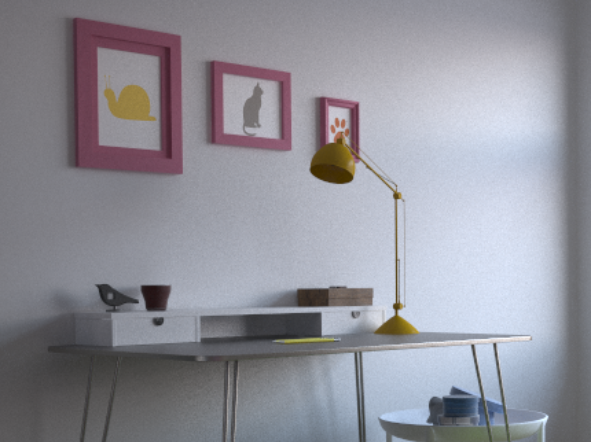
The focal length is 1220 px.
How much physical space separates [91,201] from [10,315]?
0.43 meters

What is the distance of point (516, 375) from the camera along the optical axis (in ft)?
16.6

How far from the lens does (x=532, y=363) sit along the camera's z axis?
5150 millimetres

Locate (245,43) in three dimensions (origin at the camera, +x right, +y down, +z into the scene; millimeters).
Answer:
(-162, -593, 4189)

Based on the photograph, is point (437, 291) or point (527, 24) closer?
point (437, 291)

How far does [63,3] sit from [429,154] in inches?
63.7

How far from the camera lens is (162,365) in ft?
12.8

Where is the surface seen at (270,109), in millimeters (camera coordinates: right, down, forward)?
(-82, -380, 4236)

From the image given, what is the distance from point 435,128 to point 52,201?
5.58 ft

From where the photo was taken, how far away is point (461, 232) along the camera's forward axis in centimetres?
488

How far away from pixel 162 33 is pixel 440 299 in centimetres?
156

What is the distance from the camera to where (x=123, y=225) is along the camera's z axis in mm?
3841

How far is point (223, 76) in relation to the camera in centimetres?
411

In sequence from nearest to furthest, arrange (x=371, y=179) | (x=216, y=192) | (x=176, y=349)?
(x=176, y=349)
(x=216, y=192)
(x=371, y=179)

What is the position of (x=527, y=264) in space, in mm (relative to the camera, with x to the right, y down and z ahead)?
(991, 183, 5148)

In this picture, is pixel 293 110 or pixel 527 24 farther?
pixel 527 24

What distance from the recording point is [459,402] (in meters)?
4.01

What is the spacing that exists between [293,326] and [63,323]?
2.76ft

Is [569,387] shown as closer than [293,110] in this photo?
No

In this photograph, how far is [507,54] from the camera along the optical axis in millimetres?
5113

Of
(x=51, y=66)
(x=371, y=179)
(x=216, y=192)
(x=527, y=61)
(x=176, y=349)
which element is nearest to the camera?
(x=176, y=349)

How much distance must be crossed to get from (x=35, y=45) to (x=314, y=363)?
4.74ft

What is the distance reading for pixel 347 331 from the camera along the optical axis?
13.7 ft
